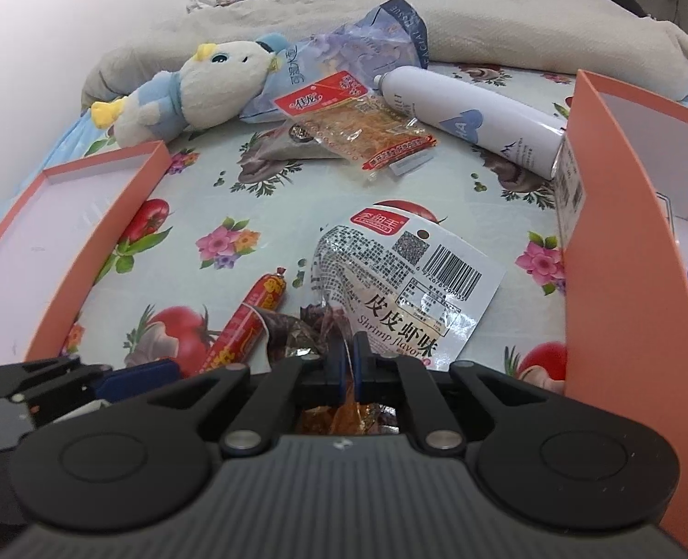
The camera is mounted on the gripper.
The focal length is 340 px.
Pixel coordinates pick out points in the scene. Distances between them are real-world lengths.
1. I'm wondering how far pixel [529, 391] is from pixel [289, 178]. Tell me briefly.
approx 29.6 cm
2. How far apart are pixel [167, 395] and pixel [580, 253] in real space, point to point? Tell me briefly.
My estimate is 23.1 cm.
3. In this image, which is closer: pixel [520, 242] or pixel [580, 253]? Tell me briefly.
Looks like pixel [580, 253].
